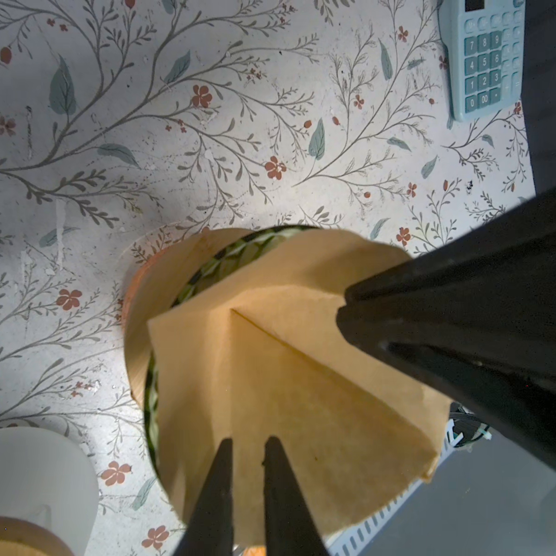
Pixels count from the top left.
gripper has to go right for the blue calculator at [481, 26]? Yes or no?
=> Yes
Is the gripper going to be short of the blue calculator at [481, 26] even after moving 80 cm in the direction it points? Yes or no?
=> No
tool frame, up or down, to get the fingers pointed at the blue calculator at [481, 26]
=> Up
